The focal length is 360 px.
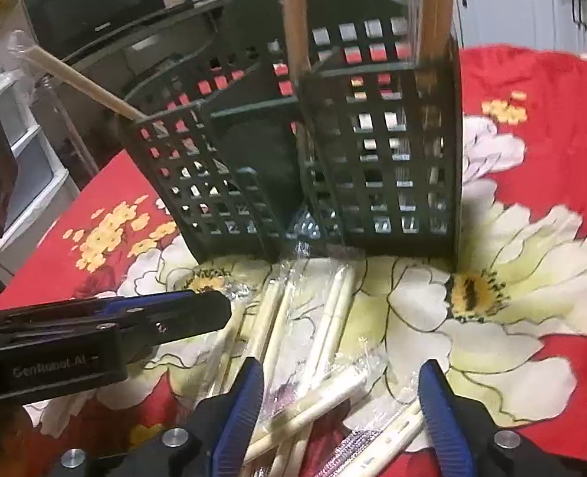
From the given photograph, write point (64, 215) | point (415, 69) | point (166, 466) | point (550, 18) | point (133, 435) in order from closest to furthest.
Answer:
point (166, 466), point (415, 69), point (133, 435), point (64, 215), point (550, 18)

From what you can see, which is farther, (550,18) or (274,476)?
(550,18)

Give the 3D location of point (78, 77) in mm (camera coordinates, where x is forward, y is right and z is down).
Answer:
(150, -113, -85)

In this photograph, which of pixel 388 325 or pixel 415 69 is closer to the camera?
pixel 415 69

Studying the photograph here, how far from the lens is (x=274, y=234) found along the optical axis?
0.682 feet

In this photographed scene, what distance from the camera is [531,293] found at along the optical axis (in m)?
0.137

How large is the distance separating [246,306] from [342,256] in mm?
58

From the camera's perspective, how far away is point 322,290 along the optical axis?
0.183 m

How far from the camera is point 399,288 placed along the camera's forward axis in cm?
16.7

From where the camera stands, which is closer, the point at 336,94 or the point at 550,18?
the point at 336,94

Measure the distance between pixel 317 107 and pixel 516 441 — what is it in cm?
13.6

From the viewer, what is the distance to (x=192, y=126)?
0.558 ft

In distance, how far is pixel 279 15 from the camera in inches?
7.18

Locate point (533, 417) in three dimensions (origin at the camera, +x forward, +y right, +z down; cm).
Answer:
(10.2, 8.9, 6.6)

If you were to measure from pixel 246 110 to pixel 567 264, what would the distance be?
6.65 inches

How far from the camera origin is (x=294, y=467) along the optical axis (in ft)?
0.395

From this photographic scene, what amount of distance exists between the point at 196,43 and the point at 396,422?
6.294 feet

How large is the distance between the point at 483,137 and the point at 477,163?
38mm

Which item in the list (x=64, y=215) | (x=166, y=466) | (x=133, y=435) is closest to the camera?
(x=166, y=466)

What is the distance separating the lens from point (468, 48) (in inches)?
16.55

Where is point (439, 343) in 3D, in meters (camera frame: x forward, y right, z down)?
(0.141, 0.062, 0.044)

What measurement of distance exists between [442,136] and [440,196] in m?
0.033

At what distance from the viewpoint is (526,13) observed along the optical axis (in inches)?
40.58
